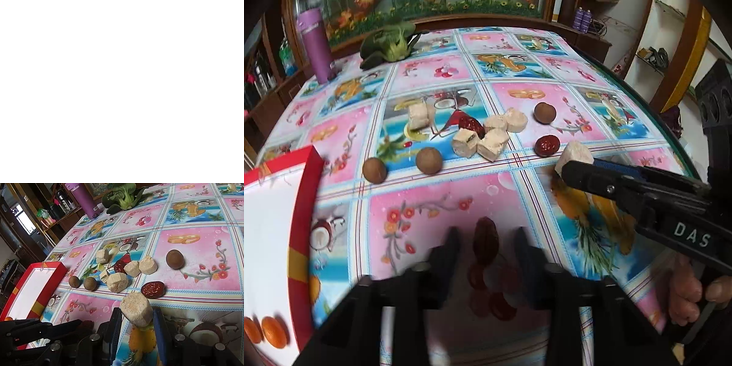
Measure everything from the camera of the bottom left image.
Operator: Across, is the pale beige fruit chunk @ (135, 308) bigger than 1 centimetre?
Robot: yes
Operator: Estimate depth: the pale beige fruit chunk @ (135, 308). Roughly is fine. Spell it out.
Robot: eleven centimetres
